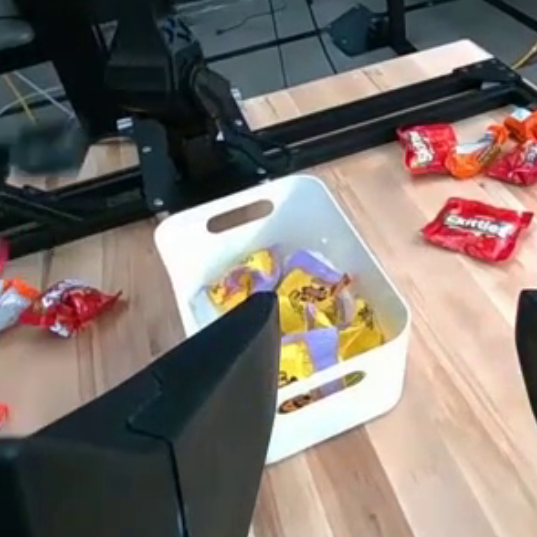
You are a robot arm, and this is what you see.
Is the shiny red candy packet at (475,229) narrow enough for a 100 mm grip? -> yes
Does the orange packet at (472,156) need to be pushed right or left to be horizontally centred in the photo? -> left
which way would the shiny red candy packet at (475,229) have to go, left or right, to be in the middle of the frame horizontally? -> left
